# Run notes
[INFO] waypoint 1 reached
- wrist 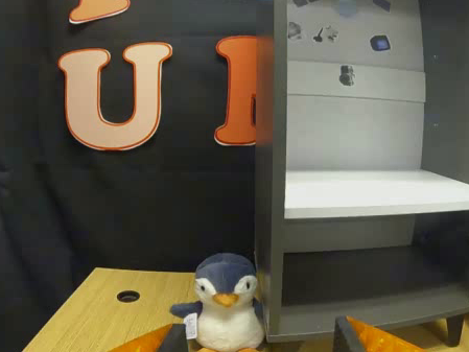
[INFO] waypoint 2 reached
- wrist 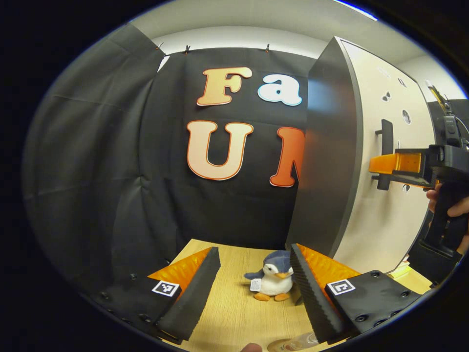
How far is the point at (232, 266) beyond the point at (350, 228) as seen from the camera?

Roughly 12.8 inches.

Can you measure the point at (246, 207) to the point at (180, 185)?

Best guess: 14.0 inches.

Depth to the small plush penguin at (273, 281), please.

Its depth is about 13.6 inches.

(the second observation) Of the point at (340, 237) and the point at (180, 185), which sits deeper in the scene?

The point at (180, 185) is farther.

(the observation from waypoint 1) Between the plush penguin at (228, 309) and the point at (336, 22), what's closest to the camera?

That's the plush penguin at (228, 309).

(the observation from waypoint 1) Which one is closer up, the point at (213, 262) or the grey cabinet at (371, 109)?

Should be the point at (213, 262).

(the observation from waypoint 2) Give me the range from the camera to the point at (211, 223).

It's 29.7 inches away.

